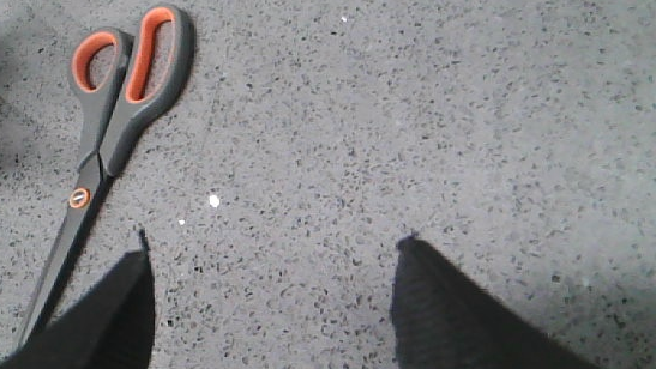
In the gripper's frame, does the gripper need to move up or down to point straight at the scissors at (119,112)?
Down
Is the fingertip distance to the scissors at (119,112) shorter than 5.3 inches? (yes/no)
No
